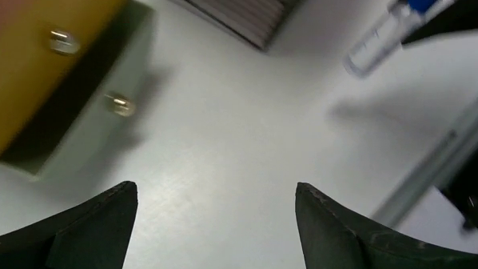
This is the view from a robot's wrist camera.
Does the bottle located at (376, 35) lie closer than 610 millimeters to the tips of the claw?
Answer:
yes
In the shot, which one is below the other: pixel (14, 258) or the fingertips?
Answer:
pixel (14, 258)
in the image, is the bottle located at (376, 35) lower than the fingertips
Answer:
no
